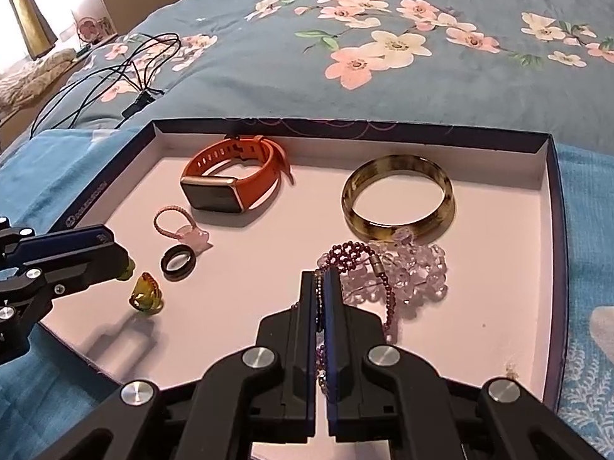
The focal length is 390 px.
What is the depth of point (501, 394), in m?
0.063
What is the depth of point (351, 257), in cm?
17.8
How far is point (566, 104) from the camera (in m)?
0.358
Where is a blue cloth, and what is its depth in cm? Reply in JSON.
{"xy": [597, 406], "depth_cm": 10.5}
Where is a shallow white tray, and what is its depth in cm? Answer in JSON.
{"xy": [489, 329], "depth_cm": 14.8}
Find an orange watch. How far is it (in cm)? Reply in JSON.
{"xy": [210, 193], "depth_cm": 23.1}
